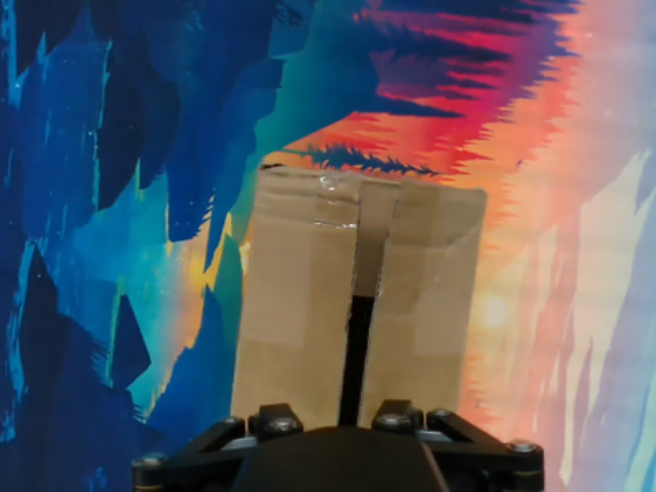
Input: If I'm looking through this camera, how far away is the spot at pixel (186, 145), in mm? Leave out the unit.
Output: 433
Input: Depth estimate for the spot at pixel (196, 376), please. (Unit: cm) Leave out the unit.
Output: 44.5
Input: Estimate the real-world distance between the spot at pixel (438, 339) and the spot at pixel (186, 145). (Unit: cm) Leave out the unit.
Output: 24.4
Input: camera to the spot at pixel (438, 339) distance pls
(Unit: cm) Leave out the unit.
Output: 27.4
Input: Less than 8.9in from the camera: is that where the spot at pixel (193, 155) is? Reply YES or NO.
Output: NO
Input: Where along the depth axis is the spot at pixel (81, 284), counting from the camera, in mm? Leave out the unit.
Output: 442
